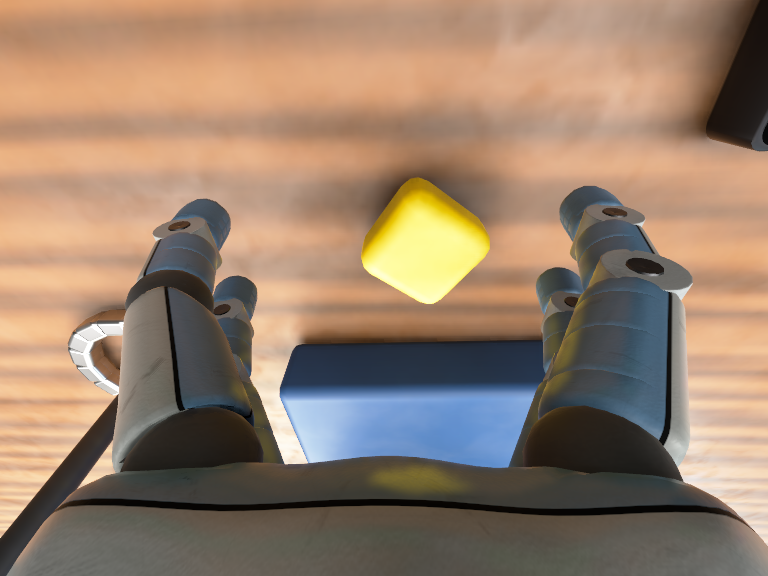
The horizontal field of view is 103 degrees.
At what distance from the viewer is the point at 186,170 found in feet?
0.547

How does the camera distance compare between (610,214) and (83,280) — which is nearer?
(610,214)

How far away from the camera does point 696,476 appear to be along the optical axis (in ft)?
1.229

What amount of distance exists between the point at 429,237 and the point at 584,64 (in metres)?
0.101

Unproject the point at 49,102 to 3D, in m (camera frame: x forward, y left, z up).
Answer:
(0.149, 0.162, 0.090)

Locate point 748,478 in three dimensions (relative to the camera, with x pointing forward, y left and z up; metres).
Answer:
(0.375, -0.446, -0.233)

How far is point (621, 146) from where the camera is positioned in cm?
15.5

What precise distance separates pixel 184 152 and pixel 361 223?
0.327 feet

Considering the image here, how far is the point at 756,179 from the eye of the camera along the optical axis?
0.163 m

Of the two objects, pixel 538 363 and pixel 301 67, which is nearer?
pixel 301 67

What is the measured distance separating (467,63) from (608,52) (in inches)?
2.38

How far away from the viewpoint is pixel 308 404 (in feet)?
0.692

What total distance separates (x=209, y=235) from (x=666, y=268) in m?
0.131

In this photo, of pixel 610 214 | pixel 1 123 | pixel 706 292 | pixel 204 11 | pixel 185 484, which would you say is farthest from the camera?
pixel 706 292

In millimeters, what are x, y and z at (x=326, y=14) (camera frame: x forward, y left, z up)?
(127, 24, 114)

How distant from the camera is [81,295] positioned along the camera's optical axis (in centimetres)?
22.2

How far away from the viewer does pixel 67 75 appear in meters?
0.142

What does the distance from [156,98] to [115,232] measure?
92 mm

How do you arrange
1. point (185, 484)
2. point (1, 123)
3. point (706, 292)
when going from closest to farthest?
point (185, 484) → point (1, 123) → point (706, 292)

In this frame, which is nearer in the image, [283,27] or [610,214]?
[610,214]

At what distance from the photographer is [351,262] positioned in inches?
7.87

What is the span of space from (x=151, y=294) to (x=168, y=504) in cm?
5.3

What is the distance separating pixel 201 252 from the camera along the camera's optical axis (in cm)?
9.4
